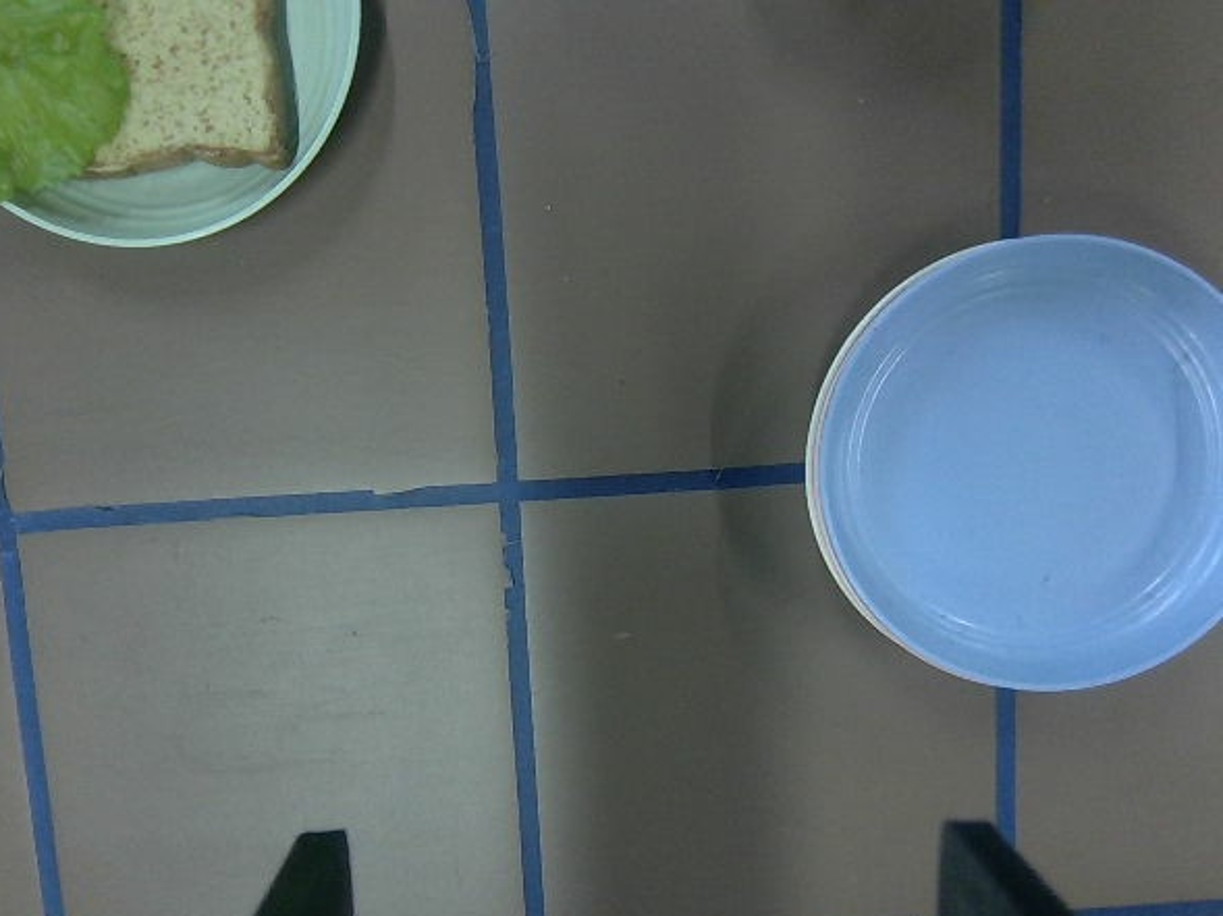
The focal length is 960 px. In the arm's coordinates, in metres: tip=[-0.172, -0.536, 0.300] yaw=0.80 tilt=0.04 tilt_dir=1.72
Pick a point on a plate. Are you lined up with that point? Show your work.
Plate: pixel (1018, 430)
Where the gripper would land: (578, 569)
Gap right in the image ≈ 0.211 m
Gap up in the image ≈ 0.064 m
Image right, in the arm's axes = (cos(yaw), sin(yaw)) = (cos(0.80), sin(0.80)) = (0.697, 0.717)
Image up, in the arm's axes = (-sin(yaw), cos(yaw)) = (-0.717, 0.697)
Move = gap right × image right + gap up × image up = 0.211 × (0.697, 0.717) + 0.064 × (-0.717, 0.697) = (0.101, 0.196) m
New position = tip + move = (-0.172, -0.536) + (0.101, 0.196) = (-0.071, -0.340) m
Distance to move = √(0.101² + 0.196²) = 0.220 m
Lined up (within 0.02 m)? 0.220 ≥ 0.02, so no
